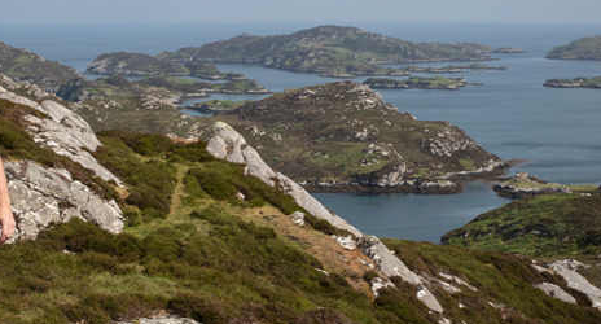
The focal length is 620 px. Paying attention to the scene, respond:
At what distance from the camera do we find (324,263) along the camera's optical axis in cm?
2771

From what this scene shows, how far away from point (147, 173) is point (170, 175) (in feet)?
7.28

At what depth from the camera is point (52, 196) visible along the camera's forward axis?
73.8 feet

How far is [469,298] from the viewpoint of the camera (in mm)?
33013

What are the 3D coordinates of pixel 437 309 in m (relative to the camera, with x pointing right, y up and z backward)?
(6.03, -6.56, -28.25)

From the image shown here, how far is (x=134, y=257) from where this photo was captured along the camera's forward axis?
819 inches

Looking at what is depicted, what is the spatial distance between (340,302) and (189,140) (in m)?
23.8

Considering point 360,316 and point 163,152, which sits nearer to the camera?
point 360,316

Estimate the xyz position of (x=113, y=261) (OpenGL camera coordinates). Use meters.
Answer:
(-5.94, -3.14, -19.26)

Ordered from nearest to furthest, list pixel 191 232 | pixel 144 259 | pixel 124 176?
pixel 144 259 → pixel 191 232 → pixel 124 176

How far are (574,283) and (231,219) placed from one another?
29.2 meters

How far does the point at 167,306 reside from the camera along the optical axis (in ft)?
53.1

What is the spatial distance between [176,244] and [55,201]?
4753 mm

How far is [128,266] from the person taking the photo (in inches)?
754

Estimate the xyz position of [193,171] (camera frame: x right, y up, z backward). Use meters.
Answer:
(-6.24, -0.57, -35.55)

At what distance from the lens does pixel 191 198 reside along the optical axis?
31.3m

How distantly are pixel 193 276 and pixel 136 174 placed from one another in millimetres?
12722

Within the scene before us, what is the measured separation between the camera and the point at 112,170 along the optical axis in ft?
99.7

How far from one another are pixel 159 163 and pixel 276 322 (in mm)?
20943

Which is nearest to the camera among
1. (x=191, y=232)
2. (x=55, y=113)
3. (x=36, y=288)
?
(x=36, y=288)

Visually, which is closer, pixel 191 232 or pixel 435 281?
pixel 191 232

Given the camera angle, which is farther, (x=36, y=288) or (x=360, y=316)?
(x=360, y=316)

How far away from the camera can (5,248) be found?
18328mm
